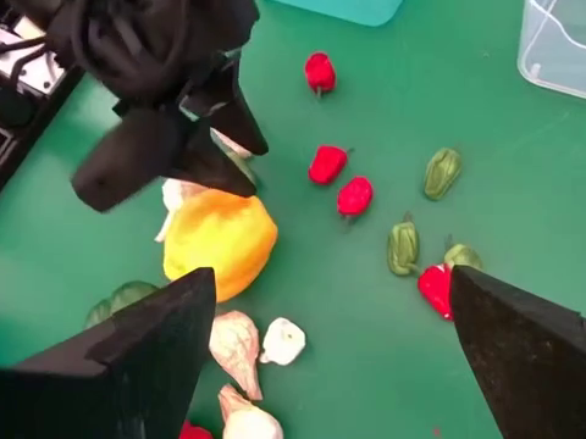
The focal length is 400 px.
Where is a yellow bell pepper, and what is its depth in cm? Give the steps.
Location: (222, 232)
Edge pixels: (172, 218), (265, 262)
Apparent span = √((265 − 172)² + (262 − 218)²) = 103 px
True span ≈ 8.0 cm
Depth = focal length × true span ÷ apparent span = 400 × 8.0 ÷ 103 = 31.1 cm
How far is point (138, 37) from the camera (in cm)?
22.1
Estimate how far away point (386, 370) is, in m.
0.290
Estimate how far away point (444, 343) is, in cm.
28.3
